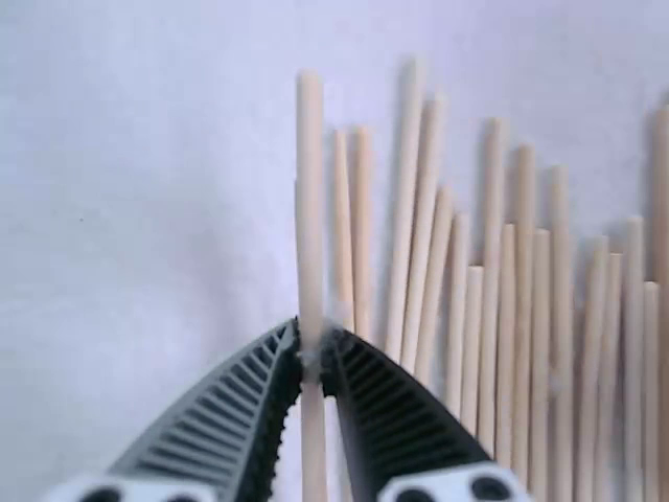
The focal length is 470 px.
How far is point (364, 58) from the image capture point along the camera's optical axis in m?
0.16

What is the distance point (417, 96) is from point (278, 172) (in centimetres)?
5.5

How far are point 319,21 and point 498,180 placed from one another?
3.24 inches

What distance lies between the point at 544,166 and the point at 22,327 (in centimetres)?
20.3

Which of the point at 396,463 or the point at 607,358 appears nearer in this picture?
the point at 396,463

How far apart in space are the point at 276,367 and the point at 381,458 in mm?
33

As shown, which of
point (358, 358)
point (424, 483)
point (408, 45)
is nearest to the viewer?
point (424, 483)

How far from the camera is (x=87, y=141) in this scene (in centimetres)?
17.2

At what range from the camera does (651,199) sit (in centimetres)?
16.4

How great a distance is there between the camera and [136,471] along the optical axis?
0.257 ft

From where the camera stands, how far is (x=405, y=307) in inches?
6.90

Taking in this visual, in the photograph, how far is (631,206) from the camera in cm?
16.4

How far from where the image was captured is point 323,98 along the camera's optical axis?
6.44 inches

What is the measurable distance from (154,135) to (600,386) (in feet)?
0.61

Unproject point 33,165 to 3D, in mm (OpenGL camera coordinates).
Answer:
(-111, 32, -174)

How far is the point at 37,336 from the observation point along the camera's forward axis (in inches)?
7.20

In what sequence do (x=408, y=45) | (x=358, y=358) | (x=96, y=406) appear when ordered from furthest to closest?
(x=96, y=406) > (x=408, y=45) > (x=358, y=358)

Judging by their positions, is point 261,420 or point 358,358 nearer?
point 261,420

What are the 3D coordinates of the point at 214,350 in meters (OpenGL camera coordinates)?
(-0.046, -0.038, -0.180)

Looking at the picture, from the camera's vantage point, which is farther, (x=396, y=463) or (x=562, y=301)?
(x=562, y=301)

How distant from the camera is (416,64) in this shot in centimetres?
16.2

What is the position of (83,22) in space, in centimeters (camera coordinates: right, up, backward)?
(-8.8, 8.1, -16.6)

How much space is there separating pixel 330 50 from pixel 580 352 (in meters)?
0.14
